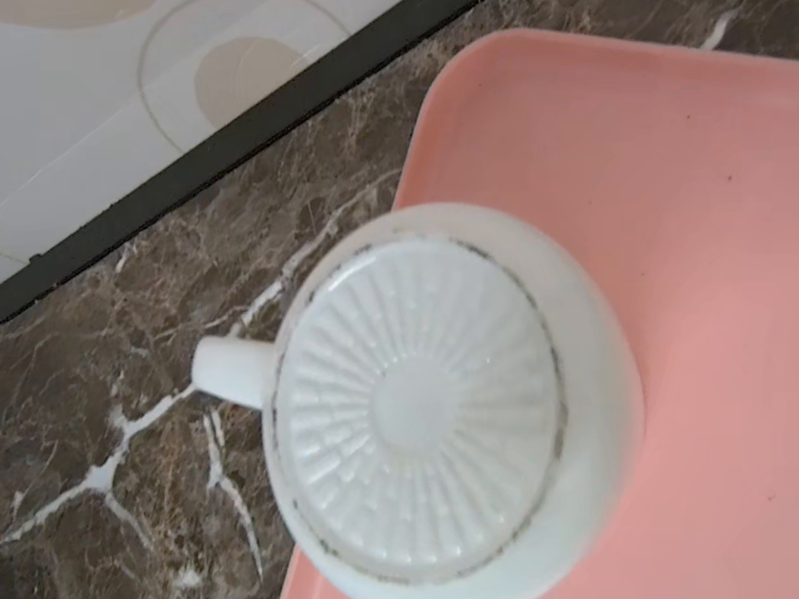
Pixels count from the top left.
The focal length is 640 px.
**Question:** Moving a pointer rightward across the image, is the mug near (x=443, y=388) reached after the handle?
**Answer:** Yes.

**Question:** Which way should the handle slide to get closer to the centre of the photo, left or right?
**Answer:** Right.

